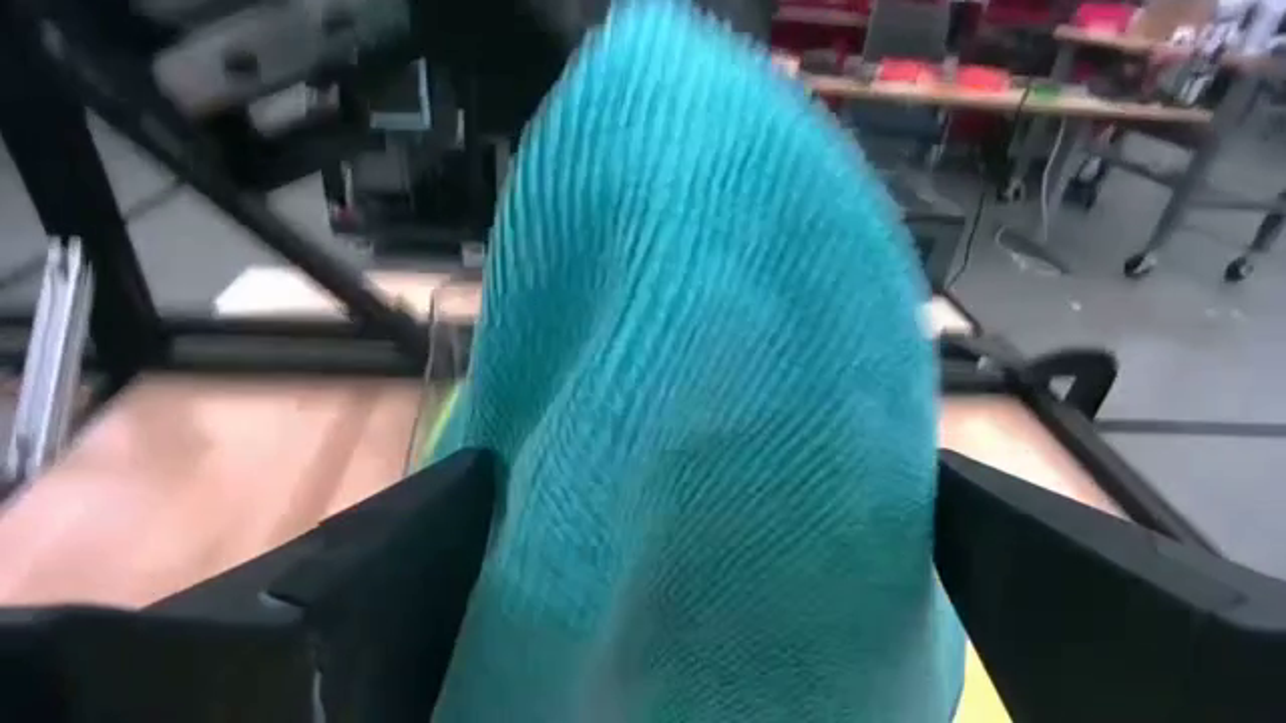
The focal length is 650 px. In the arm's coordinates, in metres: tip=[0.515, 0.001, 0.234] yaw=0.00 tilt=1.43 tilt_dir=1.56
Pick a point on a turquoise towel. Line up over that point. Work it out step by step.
Turquoise towel: pixel (698, 394)
Going straight down, the gripper lands at: (707, 475)
Offset right in the image ≈ -0.005 m
Offset up in the image ≈ -0.015 m (as if seen from straight overhead; perspective puts the point's pixel above the landing spot)
Image right, in the arm's axes = (cos(yaw), sin(yaw)) = (cos(0.00), sin(0.00)) = (1.000, 0.000)
Image up, in the arm's axes = (-sin(yaw), cos(yaw)) = (0.000, 1.000)
Move = offset right × image right + offset up × image up = -0.005 × (1.000, 0.000) + (-0.015) × (0.000, 1.000) = (-0.005, -0.015) m
New position = tip + move = (0.515, 0.001) + (-0.005, -0.015) = (0.510, -0.014) m
Distance to move = √((-0.005)² + (-0.015)²) = 0.016 m
Lined up before moving (within 0.02 m)? 0.016 < 0.02, so yes
